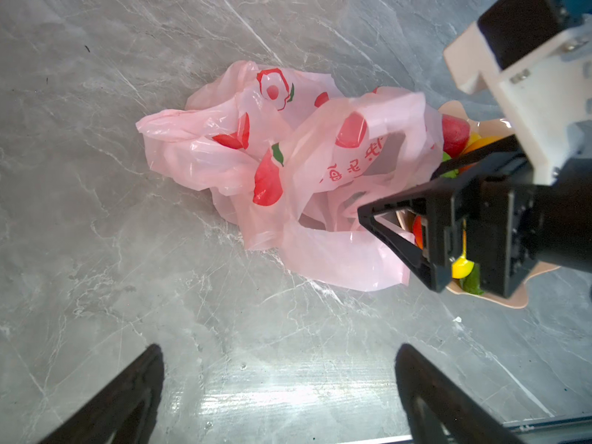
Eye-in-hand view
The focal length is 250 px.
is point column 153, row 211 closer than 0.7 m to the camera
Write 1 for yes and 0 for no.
1
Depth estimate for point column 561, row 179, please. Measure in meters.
Depth: 0.141 m.
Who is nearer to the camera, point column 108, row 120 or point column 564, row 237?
It looks like point column 564, row 237 is nearer.
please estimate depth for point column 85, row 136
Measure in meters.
0.302 m.
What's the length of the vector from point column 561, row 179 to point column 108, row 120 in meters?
roughly 0.439 m
